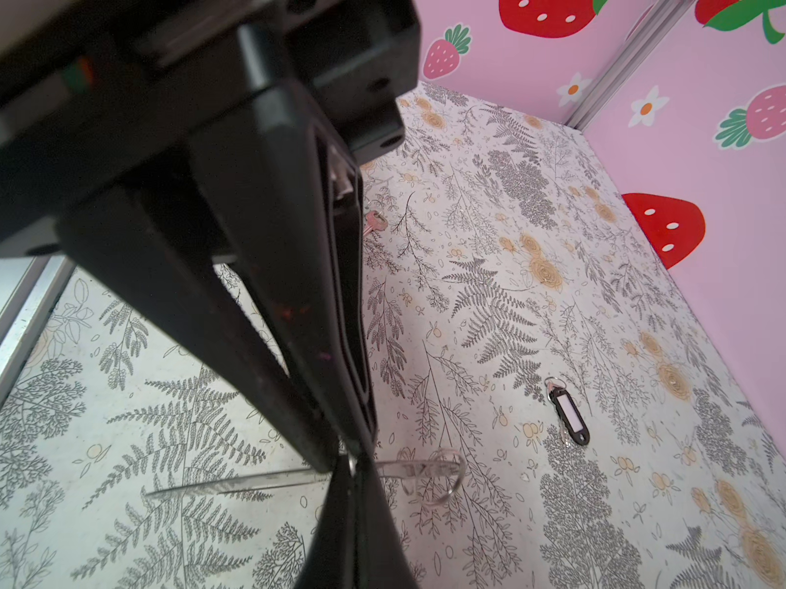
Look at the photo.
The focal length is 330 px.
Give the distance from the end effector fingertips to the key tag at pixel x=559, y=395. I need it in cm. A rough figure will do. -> 30
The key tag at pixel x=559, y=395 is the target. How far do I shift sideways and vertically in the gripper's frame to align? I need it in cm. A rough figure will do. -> 20 right, 14 down
